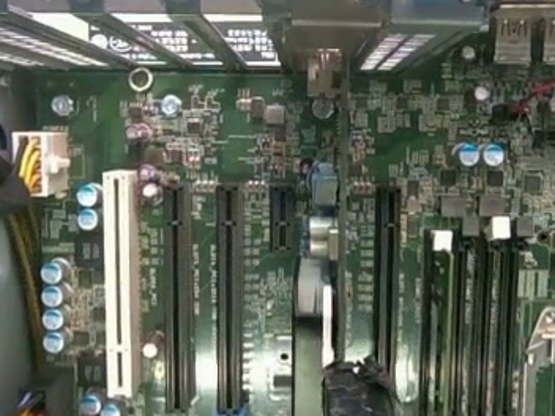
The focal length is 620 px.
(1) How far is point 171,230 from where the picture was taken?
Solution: approx. 9.6 inches
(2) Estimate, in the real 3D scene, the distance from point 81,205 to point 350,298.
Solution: approx. 4.3 inches
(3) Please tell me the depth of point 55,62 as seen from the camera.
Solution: approx. 8.7 inches
